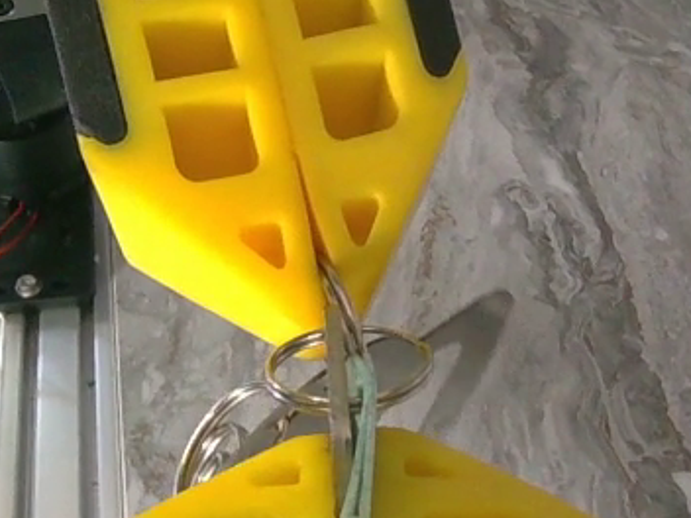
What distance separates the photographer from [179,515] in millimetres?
75

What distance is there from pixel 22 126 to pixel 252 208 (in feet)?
1.156

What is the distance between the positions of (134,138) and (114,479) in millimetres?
334

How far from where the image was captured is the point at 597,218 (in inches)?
20.90

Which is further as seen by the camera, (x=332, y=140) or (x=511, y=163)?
(x=511, y=163)

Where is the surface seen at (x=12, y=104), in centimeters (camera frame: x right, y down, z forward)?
(-16.9, -7.8, 38.1)

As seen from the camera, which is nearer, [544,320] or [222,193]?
[222,193]

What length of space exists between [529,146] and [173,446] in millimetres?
331

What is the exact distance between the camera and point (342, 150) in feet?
0.313

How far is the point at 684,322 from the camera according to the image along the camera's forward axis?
0.486m

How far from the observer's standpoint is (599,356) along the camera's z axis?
1.523ft

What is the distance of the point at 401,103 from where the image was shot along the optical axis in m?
0.097

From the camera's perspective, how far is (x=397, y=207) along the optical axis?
0.097 m

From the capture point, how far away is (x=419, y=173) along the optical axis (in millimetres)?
97

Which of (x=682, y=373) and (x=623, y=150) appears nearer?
(x=682, y=373)

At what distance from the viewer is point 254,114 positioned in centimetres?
9.4

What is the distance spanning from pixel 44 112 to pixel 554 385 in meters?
0.319

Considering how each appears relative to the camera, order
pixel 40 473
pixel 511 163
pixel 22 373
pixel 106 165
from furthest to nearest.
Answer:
pixel 511 163, pixel 22 373, pixel 40 473, pixel 106 165

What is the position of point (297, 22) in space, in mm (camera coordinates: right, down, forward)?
(-6, -30, 95)

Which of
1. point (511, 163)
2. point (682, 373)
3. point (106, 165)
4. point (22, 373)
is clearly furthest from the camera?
point (511, 163)

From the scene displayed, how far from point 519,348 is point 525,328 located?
0.048 feet

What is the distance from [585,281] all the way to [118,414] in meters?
0.294

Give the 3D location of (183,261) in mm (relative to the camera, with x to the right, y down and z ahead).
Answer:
(-21, 0, 99)
